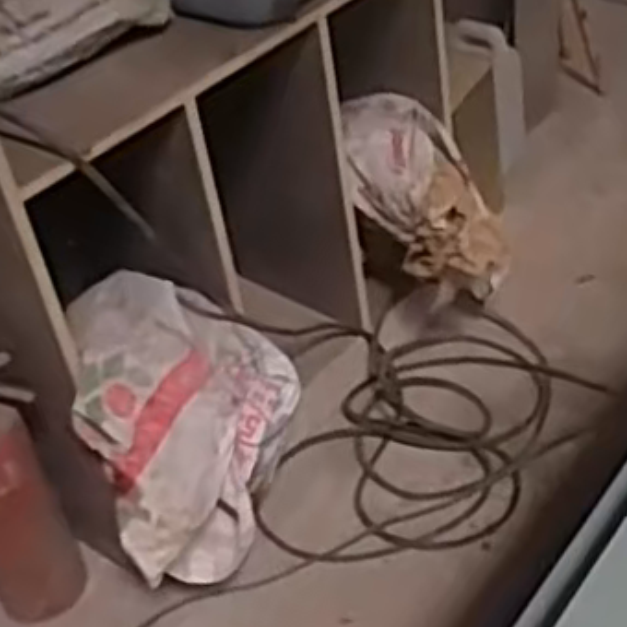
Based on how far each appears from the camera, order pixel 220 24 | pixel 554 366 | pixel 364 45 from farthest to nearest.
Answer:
pixel 554 366
pixel 364 45
pixel 220 24

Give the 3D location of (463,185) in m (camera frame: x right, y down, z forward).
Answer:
(0.271, -0.231, 2.065)

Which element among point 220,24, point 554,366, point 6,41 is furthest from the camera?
point 554,366

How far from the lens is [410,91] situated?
78.42 inches

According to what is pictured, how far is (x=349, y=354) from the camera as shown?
2120mm

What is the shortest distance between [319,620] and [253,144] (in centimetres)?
72.9

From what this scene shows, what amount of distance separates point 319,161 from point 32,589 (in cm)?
77.9

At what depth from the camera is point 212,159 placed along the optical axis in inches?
66.28

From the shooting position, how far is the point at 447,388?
215.8 centimetres

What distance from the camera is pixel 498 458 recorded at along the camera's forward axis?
78.99 inches

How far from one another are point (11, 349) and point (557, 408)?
3.287ft

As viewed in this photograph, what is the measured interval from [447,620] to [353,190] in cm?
70.7

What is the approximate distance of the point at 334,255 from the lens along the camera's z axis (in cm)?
193.7

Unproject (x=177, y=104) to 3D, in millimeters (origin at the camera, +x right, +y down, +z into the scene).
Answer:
(-179, -284, 1601)

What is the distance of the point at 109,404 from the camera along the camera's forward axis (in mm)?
1591

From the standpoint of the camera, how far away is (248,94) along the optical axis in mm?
1681

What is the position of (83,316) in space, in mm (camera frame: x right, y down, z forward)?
(-323, 3, 1724)

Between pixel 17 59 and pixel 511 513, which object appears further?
pixel 511 513

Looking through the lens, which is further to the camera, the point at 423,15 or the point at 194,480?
the point at 423,15

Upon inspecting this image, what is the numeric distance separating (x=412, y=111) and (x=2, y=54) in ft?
2.381

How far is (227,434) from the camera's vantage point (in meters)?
1.625

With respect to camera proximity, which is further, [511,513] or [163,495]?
[511,513]

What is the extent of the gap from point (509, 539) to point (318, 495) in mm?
340
